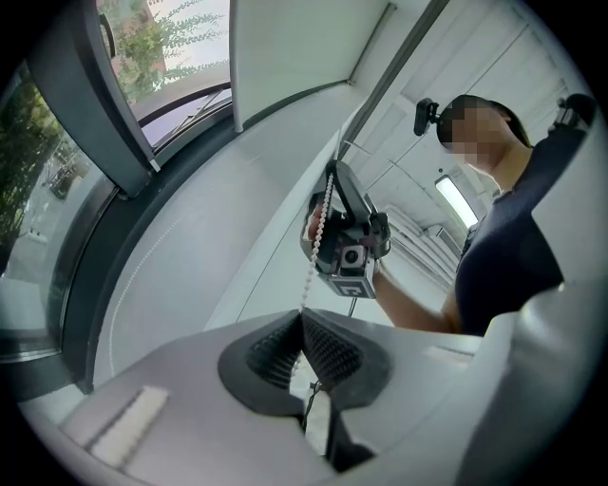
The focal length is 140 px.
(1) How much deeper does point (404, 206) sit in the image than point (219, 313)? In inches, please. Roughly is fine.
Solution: about 66 inches
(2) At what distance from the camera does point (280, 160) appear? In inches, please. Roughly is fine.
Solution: about 13 inches
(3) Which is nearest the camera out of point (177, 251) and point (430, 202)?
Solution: point (177, 251)
